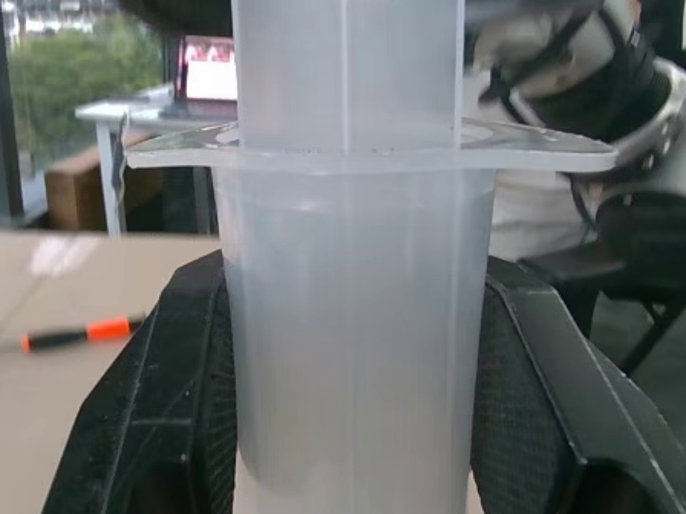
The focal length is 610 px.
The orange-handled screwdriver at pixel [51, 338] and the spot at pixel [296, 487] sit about 417 millimetres from each other.
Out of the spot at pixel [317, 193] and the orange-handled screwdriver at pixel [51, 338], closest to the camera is the spot at pixel [317, 193].
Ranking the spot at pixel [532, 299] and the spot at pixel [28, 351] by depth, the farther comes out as the spot at pixel [28, 351].
